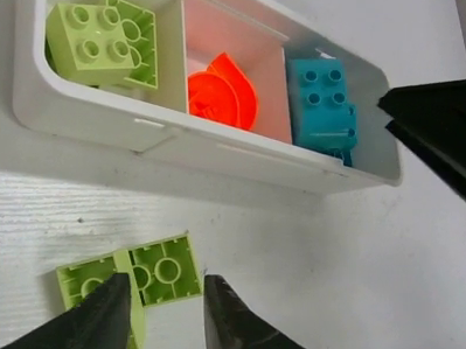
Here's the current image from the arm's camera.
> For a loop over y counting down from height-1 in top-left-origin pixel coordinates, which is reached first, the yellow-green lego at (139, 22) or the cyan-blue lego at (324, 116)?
the cyan-blue lego
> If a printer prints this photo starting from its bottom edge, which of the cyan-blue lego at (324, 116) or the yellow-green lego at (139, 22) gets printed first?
the cyan-blue lego
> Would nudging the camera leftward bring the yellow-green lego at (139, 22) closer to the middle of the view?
yes
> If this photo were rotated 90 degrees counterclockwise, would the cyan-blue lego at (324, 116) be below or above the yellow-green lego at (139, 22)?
above
